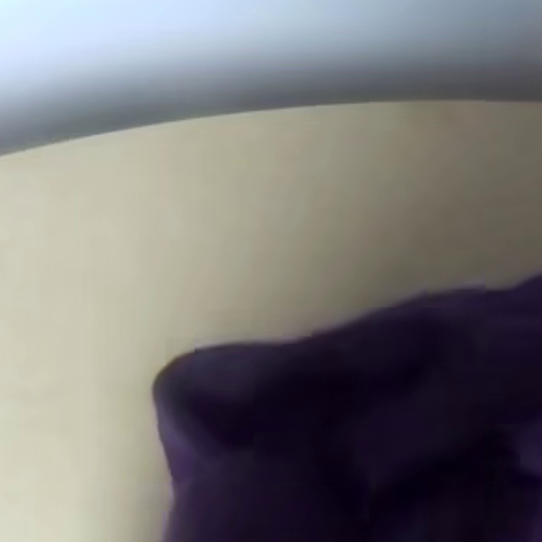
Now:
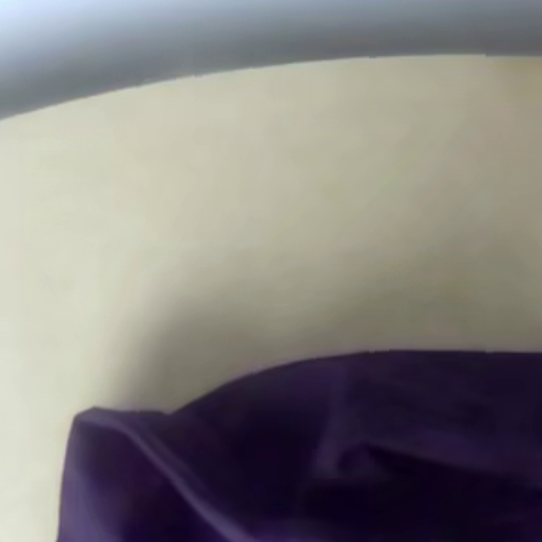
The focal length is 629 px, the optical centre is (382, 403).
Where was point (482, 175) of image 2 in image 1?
[403, 165]
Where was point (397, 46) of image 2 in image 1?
[345, 94]
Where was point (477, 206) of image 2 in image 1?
[400, 182]
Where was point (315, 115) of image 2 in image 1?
[305, 131]
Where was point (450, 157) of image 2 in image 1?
[383, 155]
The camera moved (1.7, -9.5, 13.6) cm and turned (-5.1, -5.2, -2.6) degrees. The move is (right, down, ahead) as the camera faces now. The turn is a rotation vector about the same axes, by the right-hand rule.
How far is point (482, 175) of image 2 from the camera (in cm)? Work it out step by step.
Same point in image 1: (403, 165)
Lens distortion: too large to triangulate
Depth by eye ~ 22.0 cm
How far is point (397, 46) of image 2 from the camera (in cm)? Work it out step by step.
Same point in image 1: (345, 94)
Lens distortion: too large to triangulate
Depth by eye ~ 35.4 cm
